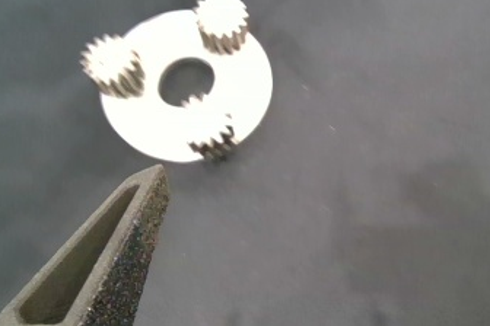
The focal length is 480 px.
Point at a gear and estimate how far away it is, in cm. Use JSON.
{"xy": [113, 69], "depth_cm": 37.1}
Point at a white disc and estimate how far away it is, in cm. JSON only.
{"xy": [152, 122], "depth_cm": 38.5}
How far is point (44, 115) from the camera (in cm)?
39.4
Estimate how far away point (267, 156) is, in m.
0.382
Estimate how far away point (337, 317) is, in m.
0.343
